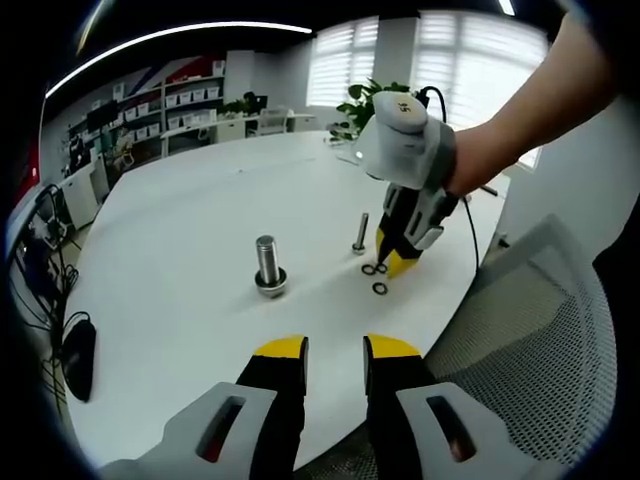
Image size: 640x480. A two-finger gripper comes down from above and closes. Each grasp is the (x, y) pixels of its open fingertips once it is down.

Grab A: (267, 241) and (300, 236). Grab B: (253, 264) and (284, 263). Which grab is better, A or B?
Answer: B

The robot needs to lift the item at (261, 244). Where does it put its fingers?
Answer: [[249, 268], [288, 263]]

